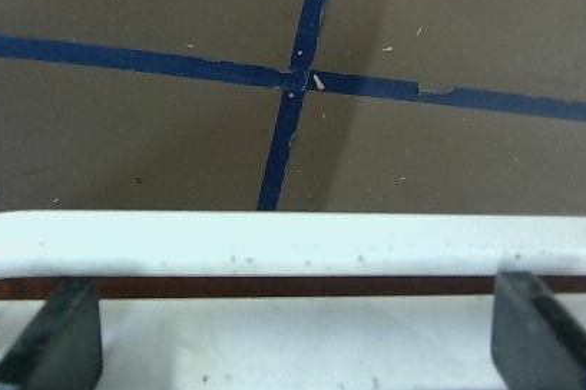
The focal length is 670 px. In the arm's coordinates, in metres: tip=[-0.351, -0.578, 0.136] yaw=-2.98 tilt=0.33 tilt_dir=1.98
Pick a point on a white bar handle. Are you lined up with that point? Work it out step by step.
White bar handle: pixel (293, 245)
Going straight down, the gripper lands at: (250, 47)
Gap right in the image ≈ -0.001 m
Gap up in the image ≈ 0.018 m (as if seen from straight overhead; perspective puts the point's pixel below the landing spot)
Image right, in the arm's axes = (cos(yaw), sin(yaw)) = (cos(-2.98), sin(-2.98)) = (-0.987, -0.161)
Image up, in the arm's axes = (-sin(yaw), cos(yaw)) = (0.161, -0.987)
Move = gap right · image right + gap up · image up = -0.001 · (-0.987, -0.161) + 0.018 · (0.161, -0.987) = (0.004, -0.018) m
Target = tip + move = (-0.351, -0.578) + (0.004, -0.018) = (-0.347, -0.596) m
Length of the move = √(0.004² + (-0.018)²) = 0.018 m
Lined up (within 0.02 m)? 0.018 < 0.02, so yes
